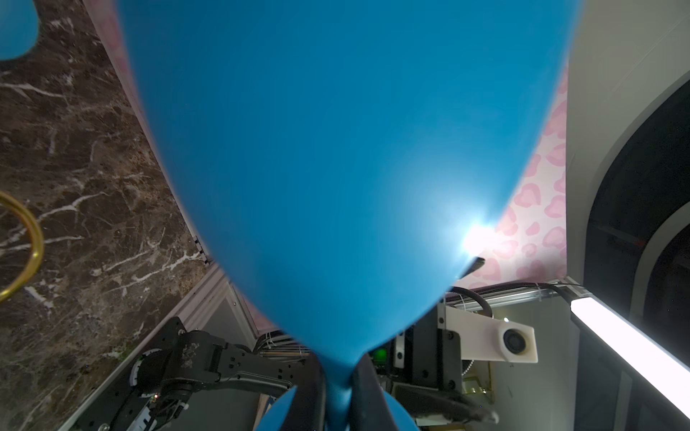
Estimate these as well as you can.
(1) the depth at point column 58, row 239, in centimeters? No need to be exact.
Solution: 36 cm
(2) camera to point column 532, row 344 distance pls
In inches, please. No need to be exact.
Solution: 10 in
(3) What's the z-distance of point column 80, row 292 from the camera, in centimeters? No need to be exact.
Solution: 37 cm
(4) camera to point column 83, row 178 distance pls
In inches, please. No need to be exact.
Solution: 16 in
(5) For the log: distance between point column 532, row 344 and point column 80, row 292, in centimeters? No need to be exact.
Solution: 61 cm
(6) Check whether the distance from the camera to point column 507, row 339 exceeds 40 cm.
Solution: No
